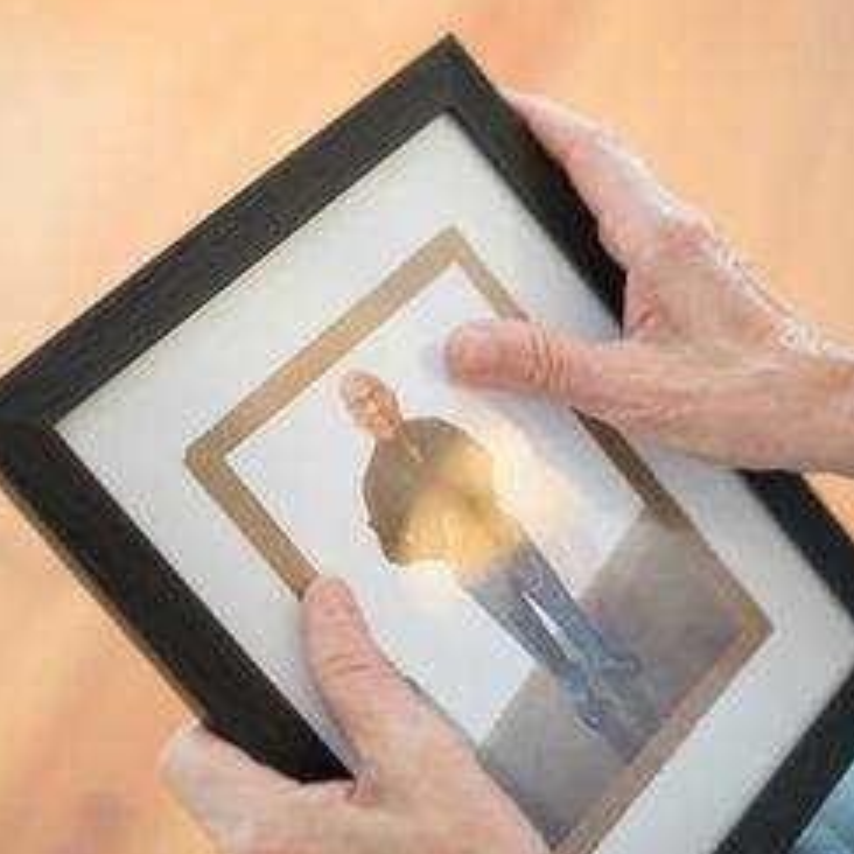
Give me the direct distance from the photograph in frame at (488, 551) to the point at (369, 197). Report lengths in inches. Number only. 4.8
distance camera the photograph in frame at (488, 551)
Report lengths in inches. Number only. 30.3
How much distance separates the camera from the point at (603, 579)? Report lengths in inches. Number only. 31.0
